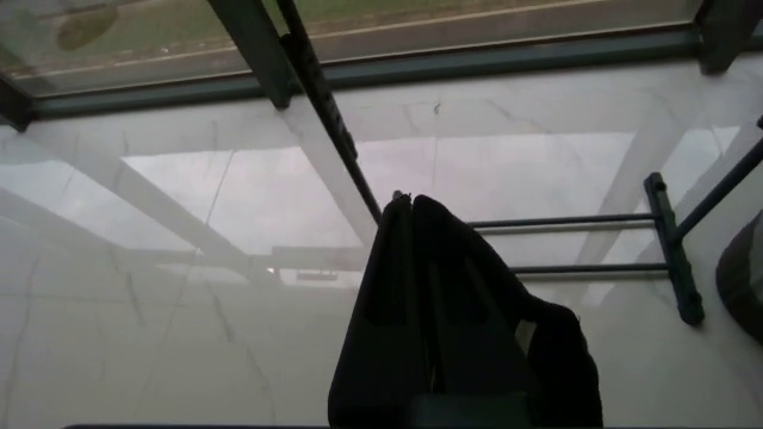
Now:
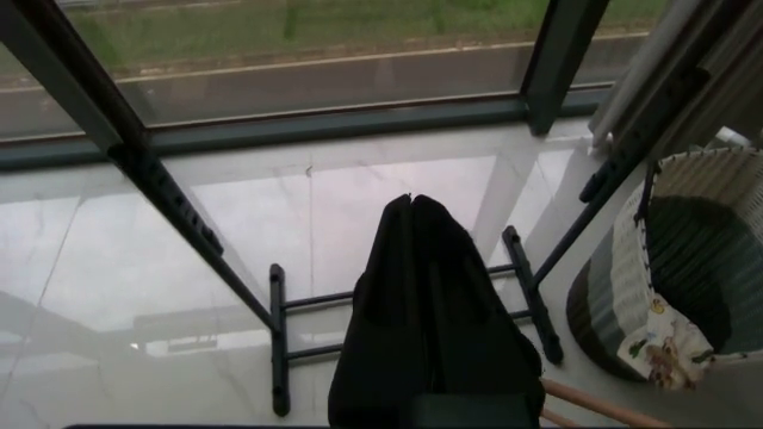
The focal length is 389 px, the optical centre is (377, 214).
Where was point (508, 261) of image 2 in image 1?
[648, 210]
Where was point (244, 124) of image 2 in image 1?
[380, 63]
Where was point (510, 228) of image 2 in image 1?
[655, 175]
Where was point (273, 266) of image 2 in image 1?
[397, 193]
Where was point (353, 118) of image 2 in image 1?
[487, 56]
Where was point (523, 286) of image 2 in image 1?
[662, 238]
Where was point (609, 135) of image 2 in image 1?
out of view
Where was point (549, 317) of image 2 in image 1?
[691, 274]
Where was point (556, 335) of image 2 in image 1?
[697, 294]
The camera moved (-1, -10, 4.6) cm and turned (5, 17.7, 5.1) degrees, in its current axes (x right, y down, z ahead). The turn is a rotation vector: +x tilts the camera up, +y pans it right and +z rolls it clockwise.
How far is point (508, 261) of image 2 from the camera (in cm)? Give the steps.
In image 1: (648, 210)
Lens distortion: small
Without the rotation = (648, 210) rotated by (-5, -17.7, -5.1) degrees = (498, 227)
Shift in y = 227 - 261 = -34 px
Pixels from centre = 227 - 214 = 13 px
Depth = (focal length · move down - pixels from centre · move ahead) / shift = (389 · (-10) - 13 · 4.6) / (-34) = (-3890 - 59.8) / (-34) = -3949.8 / (-34) = 116.2 cm
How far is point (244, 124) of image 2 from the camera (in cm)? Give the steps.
In image 1: (380, 63)
Lens distortion: small
Without the rotation = (380, 63) rotated by (-5, -17.7, -5.1) degrees = (245, 100)
Shift in y = 100 - 124 = -24 px
Pixels from centre = 100 - 214 = -114 px
Depth = (focal length · move down - pixels from centre · move ahead) / shift = (389 · (-10) - (-114) · 4.6) / (-24) = (-3890 - (-524.4)) / (-24) = -3365.6 / (-24) = 140.2 cm
